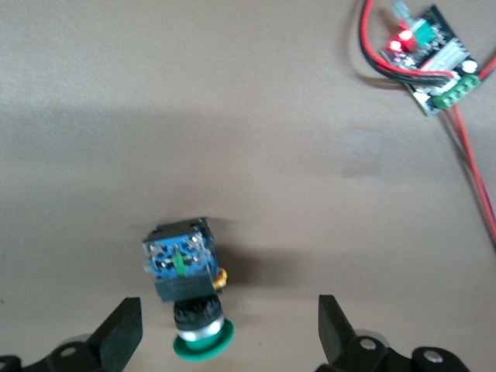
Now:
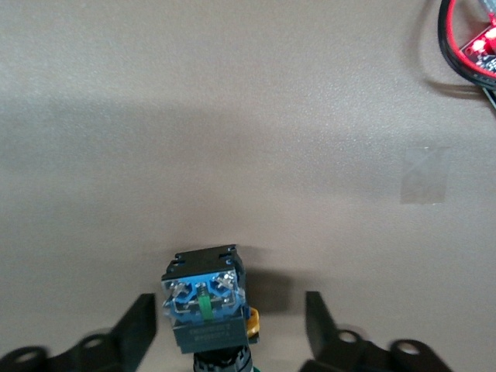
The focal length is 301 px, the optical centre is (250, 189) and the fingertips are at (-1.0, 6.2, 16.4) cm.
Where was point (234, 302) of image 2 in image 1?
[201, 260]
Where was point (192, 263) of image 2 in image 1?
[168, 230]
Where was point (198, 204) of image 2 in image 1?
[173, 184]
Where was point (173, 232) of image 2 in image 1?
[154, 207]
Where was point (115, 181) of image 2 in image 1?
[104, 167]
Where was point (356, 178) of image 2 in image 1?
[303, 159]
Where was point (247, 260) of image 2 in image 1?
[217, 230]
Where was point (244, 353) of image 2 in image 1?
[214, 303]
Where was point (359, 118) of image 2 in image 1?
[302, 108]
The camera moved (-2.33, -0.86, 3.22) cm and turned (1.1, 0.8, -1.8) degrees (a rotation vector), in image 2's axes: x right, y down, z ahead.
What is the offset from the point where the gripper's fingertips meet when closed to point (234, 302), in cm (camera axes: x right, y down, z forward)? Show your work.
In image 1: (201, 260)
Lens distortion: small
Corrected for the turn = (201, 260) rotated by (-1.1, -0.8, 1.8) degrees = (194, 265)
Disparity in x = 194 − 234 = -40 px
Pixels from centre = 194 − 250 = -56 px
Depth = (focal length × move right − pixels from centre × move ahead) / disparity = (301 × (-2.33) − (-56) × 3.22) / (-40) = (-701.33 − (-180.32)) / (-40) = -521.01 / (-40) = 13.0 cm
Right of the camera = (x − centre x) × depth / focal length = (234 − 250) × 13.0 / 301 = -0.7 cm
Down from the camera = (y − centre y) × depth / focal length = (302 − 189) × 13.0 / 301 = 4.9 cm
From the fingertips = (right, down, depth) − fingertips = (-0.7, 4.9, 13.0) − (-1.0, 6.2, 16.4) = (0.3, -1.3, -3.4) cm
Between the fingers? maybe
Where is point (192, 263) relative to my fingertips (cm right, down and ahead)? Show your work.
In image 1: (168, 230)
Lens distortion: small
Corrected for the turn = (168, 230) rotated by (-1.1, -0.8, 1.8) degrees = (162, 233)
Disparity in x = 162 − 192 = -30 px
Pixels from centre = 162 − 250 = -88 px
Depth = (focal length × move right − pixels from centre × move ahead) / disparity = (301 × (-2.33) − (-88) × 3.22) / (-30) = (-701.33 − (-283.36)) / (-30) = -417.97 / (-30) = 13.9 cm
Right of the camera = (x − centre x) × depth / focal length = (192 − 250) × 13.9 / 301 = -2.7 cm
Down from the camera = (y − centre y) × depth / focal length = (263 − 189) × 13.9 / 301 = 3.4 cm
From the fingertips = (right, down, depth) − fingertips = (-2.7, 3.4, 13.9) − (-1.0, 6.2, 16.4) = (-1.7, -2.8, -2.5) cm
Between the fingers? no
